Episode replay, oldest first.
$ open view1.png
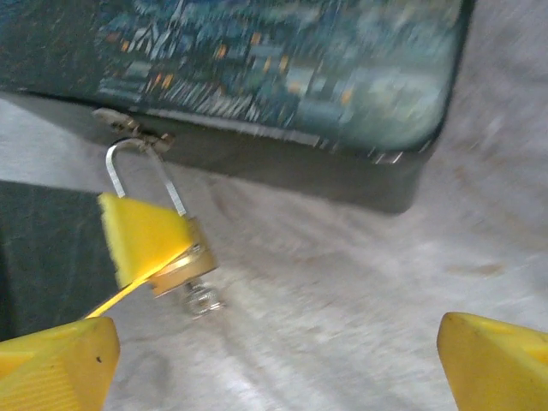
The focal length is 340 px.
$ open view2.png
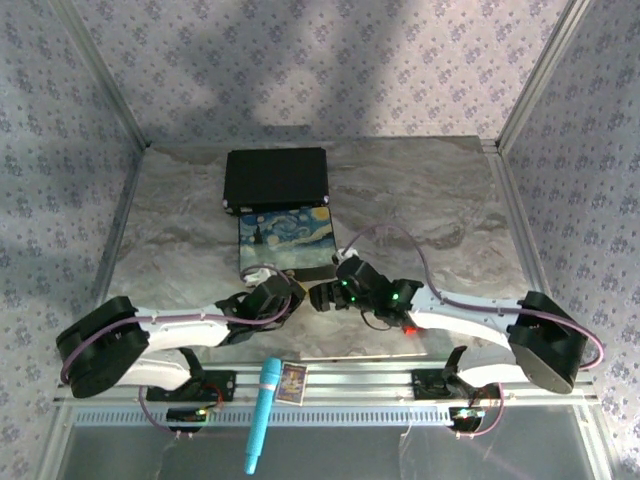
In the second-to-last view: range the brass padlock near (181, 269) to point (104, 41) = 10.3 cm.
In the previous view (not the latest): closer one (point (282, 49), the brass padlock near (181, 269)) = Point (282, 49).
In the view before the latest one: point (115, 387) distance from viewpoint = 19.6 cm.
